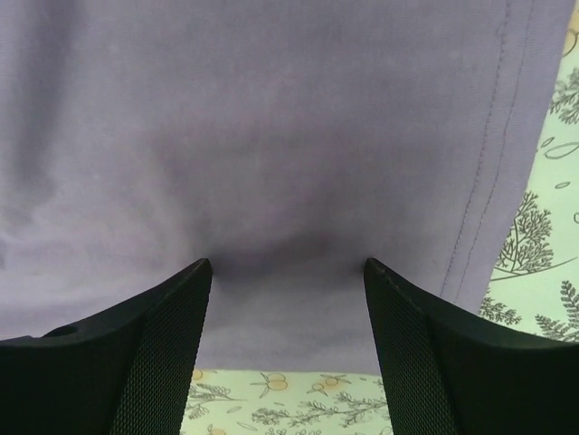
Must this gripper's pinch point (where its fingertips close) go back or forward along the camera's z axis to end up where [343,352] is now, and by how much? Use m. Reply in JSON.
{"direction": "forward", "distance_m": 0.032}

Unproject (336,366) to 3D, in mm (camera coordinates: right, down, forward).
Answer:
(25, 76, 186)

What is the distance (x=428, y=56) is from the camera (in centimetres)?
11.1

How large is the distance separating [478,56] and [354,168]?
5.2 centimetres

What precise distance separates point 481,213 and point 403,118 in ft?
0.167

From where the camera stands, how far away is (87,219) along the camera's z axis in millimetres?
146

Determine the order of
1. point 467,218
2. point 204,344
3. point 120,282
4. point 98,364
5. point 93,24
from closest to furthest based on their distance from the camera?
point 98,364 → point 93,24 → point 467,218 → point 120,282 → point 204,344

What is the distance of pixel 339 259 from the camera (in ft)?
0.496

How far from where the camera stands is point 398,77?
114 mm

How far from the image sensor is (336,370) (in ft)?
0.617

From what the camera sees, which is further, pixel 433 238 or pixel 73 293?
pixel 73 293

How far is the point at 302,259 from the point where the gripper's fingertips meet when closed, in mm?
8

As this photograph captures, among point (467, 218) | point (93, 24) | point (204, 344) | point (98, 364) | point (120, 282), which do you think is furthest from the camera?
point (204, 344)

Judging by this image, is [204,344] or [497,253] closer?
[497,253]

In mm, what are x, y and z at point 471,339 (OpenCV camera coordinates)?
(35, 22, 67)

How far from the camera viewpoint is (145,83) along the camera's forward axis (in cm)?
11.8

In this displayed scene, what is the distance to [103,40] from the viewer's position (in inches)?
4.40

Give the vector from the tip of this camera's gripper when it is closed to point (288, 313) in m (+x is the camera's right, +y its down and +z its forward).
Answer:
(0.001, 0.024, 0.019)

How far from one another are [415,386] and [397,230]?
0.220 feet

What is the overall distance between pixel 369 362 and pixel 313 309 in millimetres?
48

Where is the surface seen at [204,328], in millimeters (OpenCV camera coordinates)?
(-42, 53, 175)

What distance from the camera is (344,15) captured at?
10.6 cm

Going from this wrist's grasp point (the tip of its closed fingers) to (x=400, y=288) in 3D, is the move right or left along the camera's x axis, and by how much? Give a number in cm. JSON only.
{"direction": "right", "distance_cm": 3.5}

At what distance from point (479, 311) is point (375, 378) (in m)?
0.065

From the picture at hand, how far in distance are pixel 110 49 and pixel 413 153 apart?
107 mm

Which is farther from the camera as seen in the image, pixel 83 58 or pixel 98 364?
pixel 83 58

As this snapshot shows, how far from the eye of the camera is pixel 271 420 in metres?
0.215
